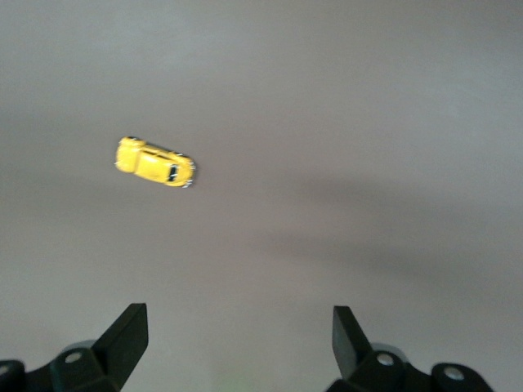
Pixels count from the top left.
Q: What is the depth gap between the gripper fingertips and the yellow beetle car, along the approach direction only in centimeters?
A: ~27.3 centimeters
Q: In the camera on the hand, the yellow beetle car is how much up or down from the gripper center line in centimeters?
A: 7.6 centimeters up
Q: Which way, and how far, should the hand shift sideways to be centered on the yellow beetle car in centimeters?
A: 13.1 centimeters to the left
